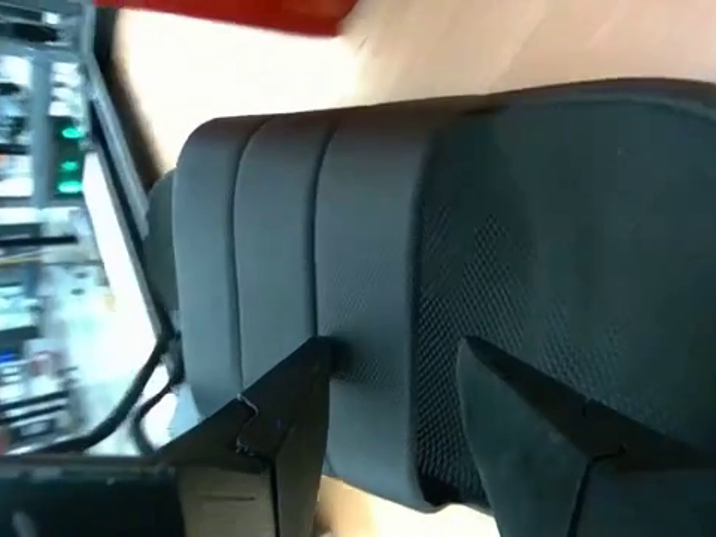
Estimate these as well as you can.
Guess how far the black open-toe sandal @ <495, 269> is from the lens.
0.102 m
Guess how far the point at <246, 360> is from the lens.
0.126 m
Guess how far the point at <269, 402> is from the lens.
0.074 m
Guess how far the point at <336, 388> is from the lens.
0.110 m
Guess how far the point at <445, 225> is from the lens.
0.100 m
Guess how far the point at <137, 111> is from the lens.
0.351 m
